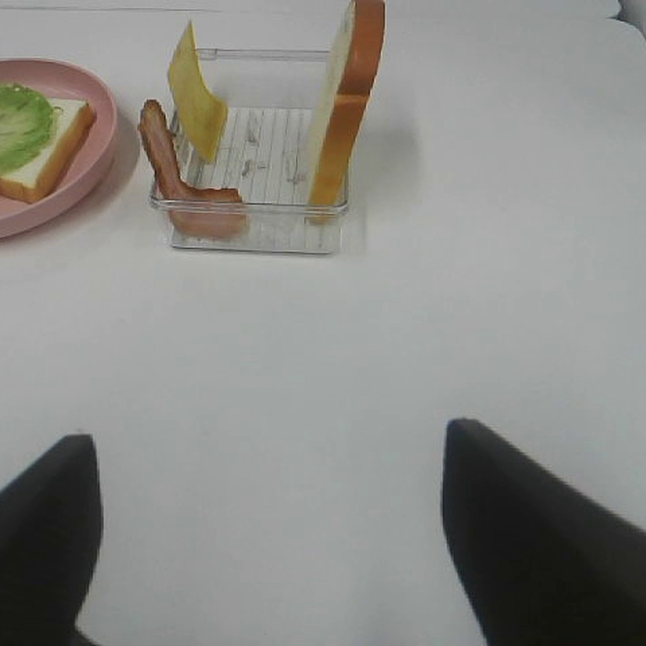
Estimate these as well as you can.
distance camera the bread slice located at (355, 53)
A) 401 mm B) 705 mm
A) 401 mm
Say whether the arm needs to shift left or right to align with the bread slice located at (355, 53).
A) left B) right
B) right
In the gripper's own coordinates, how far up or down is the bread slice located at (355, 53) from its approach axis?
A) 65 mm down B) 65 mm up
B) 65 mm up
